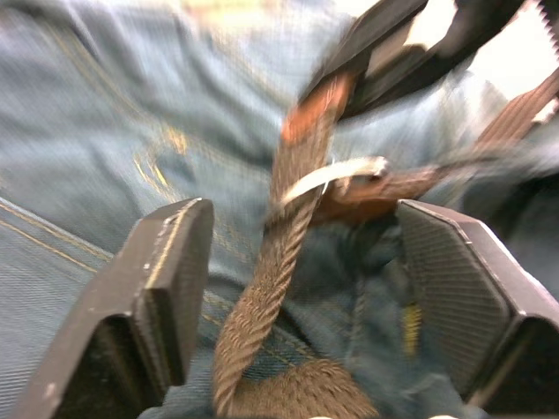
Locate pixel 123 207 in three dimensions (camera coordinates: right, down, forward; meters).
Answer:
(-0.071, -0.001, 0.158)

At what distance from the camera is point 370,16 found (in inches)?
4.66

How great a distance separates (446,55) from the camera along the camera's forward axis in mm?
123

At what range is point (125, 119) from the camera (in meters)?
0.197

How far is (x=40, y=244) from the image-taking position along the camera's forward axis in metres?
0.144

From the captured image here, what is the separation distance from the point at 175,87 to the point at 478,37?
170 millimetres

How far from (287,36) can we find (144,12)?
111mm

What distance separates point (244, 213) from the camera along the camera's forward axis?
164mm

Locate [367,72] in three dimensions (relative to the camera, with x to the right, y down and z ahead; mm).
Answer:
(32, -51, 128)

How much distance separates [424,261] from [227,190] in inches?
4.22

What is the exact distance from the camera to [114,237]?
150mm

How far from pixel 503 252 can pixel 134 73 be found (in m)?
0.223

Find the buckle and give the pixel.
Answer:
(329, 175)

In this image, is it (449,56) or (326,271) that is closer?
(449,56)

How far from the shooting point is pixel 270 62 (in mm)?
258

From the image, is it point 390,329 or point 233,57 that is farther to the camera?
point 233,57

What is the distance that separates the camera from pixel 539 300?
0.058 meters

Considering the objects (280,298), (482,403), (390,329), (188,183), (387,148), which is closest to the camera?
(482,403)
